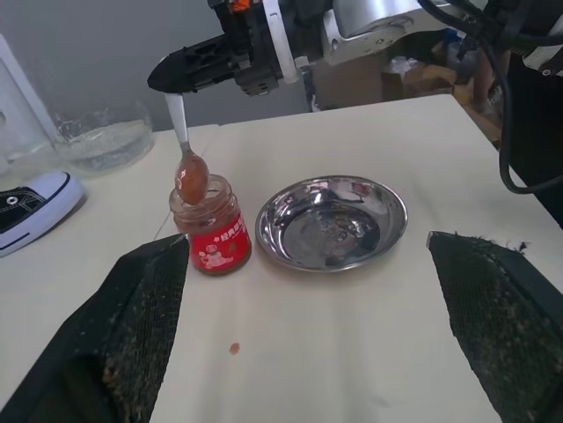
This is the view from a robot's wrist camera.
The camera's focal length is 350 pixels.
(1) Camera-to-spoon seen at [186, 152] range? I need it in cm.
Solution: ~27.9 cm
(2) Please compare the surface at [532, 400] and the surface at [336, 242] and say which is nearer to the camera.
Solution: the surface at [532, 400]
(3) From the camera, how far is the surface at [75, 174]? I need it in cm.
Solution: ~56.8 cm
(4) Tell me which of the surface at [123, 345] and the jam seen at [212, 236] sits nearer to the lens.
Solution: the surface at [123, 345]
(5) Judging from the image, how far is the spoon seen at [186, 152] from the jam seen at [212, 236]? I need it in cm.
Solution: ~7.3 cm
